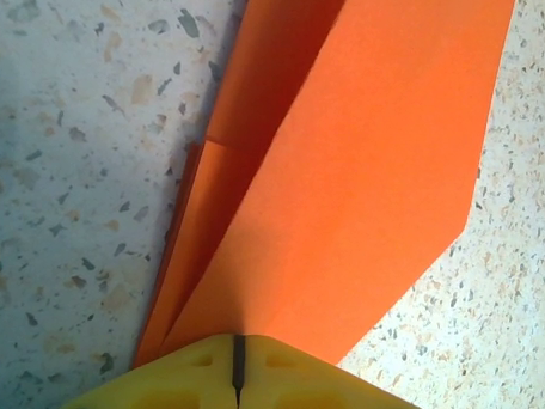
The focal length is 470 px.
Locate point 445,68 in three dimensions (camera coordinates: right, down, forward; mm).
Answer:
(47, -37, 130)

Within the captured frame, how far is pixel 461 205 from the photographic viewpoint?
14.3 cm

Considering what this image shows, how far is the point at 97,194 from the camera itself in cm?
7.4

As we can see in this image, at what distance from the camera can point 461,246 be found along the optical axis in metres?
0.147

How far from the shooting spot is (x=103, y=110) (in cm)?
7.3

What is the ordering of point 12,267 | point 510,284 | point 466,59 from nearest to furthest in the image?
point 12,267 → point 466,59 → point 510,284

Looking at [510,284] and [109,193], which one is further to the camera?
[510,284]

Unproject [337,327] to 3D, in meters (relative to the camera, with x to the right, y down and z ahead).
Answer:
(0.016, 0.030, 0.117)

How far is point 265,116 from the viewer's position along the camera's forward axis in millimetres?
91

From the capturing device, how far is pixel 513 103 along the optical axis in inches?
6.12

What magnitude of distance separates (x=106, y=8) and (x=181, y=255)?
4.3 centimetres

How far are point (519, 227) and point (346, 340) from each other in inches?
3.44

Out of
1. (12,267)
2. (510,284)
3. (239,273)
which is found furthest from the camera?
(510,284)

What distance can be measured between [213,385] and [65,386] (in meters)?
0.026

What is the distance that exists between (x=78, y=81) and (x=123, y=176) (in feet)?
0.055

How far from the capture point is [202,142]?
0.083 meters

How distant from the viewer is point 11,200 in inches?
2.61

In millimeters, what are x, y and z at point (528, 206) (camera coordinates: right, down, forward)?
(90, 1, 171)

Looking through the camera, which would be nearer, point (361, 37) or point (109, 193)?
point (109, 193)

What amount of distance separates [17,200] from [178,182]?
0.027 metres

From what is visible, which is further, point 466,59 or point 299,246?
point 466,59

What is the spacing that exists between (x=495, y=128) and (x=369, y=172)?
0.059 meters

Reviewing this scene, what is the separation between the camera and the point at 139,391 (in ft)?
0.224
